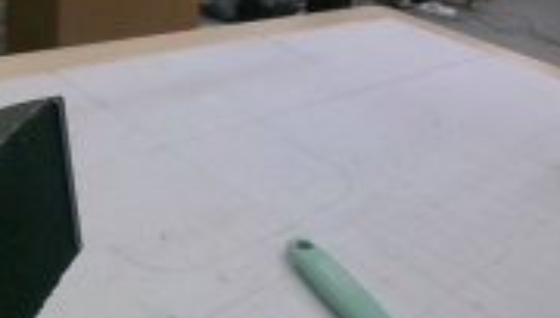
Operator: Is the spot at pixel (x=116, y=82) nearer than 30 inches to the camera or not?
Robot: yes
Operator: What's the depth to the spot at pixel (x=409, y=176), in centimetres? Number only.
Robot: 41.2
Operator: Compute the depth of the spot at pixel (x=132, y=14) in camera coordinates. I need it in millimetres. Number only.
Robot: 2043
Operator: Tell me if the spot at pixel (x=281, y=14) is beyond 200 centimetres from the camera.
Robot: yes
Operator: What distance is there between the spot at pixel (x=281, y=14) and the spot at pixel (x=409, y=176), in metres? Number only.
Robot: 2.324
